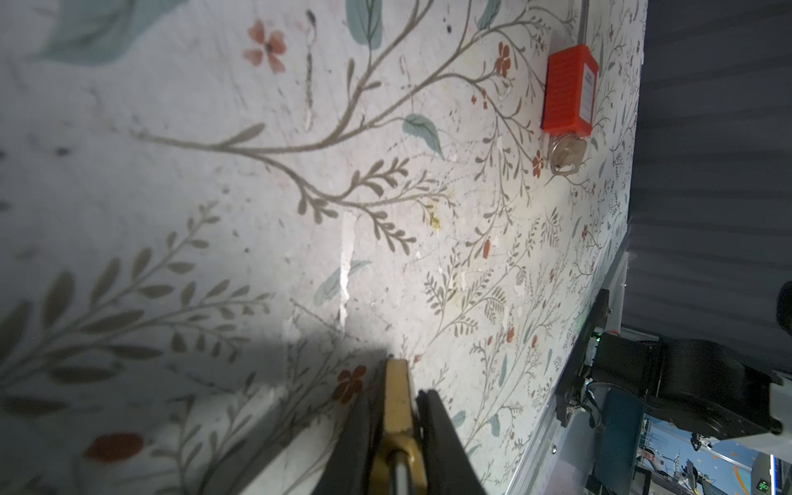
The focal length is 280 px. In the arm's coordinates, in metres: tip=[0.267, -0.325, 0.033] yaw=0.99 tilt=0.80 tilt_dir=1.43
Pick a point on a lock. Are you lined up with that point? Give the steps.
Lock: pixel (396, 382)
Spot straight below the gripper: (359, 382)
Offset right in the picture ≈ 0.003 m
Offset up in the picture ≈ 0.007 m
Picture right, in the arm's axes = (cos(yaw), sin(yaw)) = (cos(0.99), sin(0.99)) = (0.549, 0.836)
Picture up, in the arm's axes = (-sin(yaw), cos(yaw)) = (-0.836, 0.549)
Move = offset right * picture right + offset up * picture up = 0.003 * (0.549, 0.836) + 0.007 * (-0.836, 0.549) = (-0.004, 0.006) m
New position = tip + move = (0.267, -0.325) + (-0.004, 0.006) = (0.263, -0.319) m
Distance to move = sqrt((-0.004)^2 + 0.006^2) = 0.007 m
Lined up (within 0.02 m)? 0.007 < 0.02, so yes
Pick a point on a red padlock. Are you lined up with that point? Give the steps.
Red padlock: pixel (567, 86)
Spot straight below the gripper: (359, 382)
Offset right in the picture ≈ 0.152 m
Offset up in the picture ≈ 0.132 m
Picture right, in the arm's axes = (cos(yaw), sin(yaw)) = (cos(0.99), sin(0.99)) = (0.549, 0.836)
Picture up, in the arm's axes = (-sin(yaw), cos(yaw)) = (-0.836, 0.549)
Move = offset right * picture right + offset up * picture up = 0.152 * (0.549, 0.836) + 0.132 * (-0.836, 0.549) = (-0.027, 0.200) m
New position = tip + move = (0.267, -0.325) + (-0.027, 0.200) = (0.240, -0.125) m
Distance to move = sqrt((-0.027)^2 + 0.200^2) = 0.202 m
Lined up (within 0.02 m)? 0.202 >= 0.02, so no
